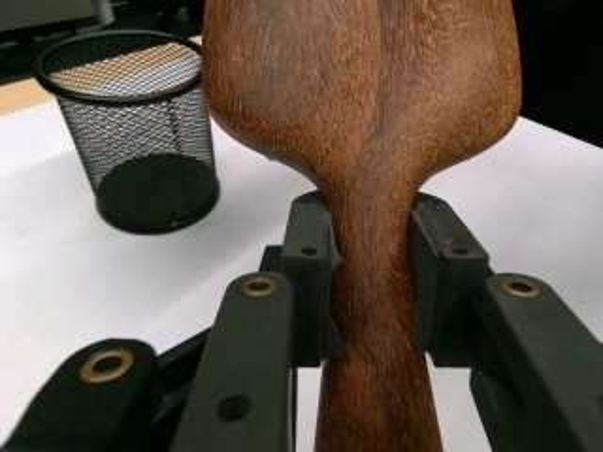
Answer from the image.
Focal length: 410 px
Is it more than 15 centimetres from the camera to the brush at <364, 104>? no
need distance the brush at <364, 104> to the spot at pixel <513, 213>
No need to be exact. around 26 centimetres
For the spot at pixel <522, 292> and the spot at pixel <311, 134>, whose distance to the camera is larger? the spot at pixel <311, 134>
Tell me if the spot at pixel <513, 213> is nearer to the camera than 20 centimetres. no
